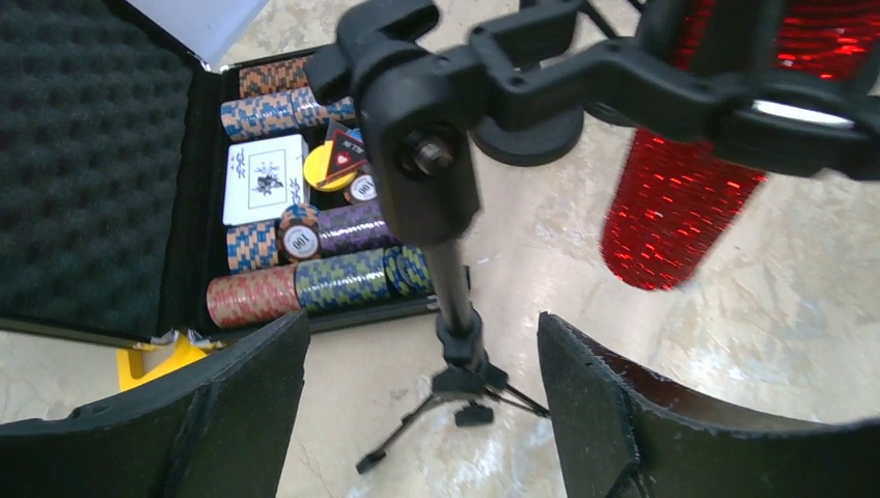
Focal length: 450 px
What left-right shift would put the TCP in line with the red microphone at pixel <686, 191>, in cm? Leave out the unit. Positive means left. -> -8.2
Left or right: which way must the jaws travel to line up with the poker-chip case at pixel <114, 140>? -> left
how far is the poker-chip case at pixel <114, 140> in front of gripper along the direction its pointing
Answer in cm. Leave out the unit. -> 21.9
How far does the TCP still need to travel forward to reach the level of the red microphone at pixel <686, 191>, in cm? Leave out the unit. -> 2.5
